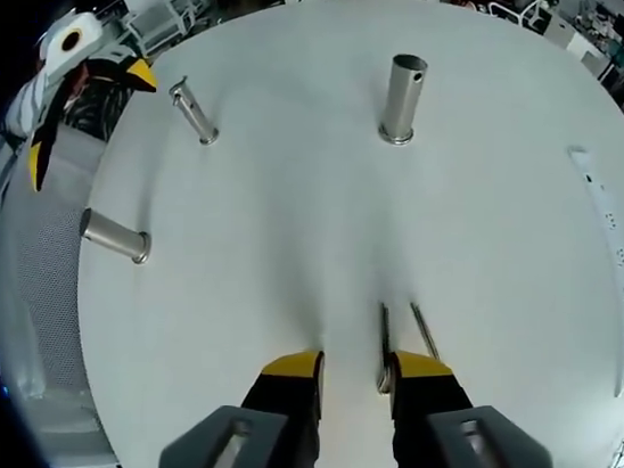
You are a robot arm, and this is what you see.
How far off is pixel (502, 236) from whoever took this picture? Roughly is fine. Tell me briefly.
The z-distance from the camera to pixel (502, 236) is 5 in.
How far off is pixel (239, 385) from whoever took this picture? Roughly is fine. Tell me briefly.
The z-distance from the camera to pixel (239, 385) is 5 in.
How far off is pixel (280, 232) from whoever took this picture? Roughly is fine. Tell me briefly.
The z-distance from the camera to pixel (280, 232) is 6 in.
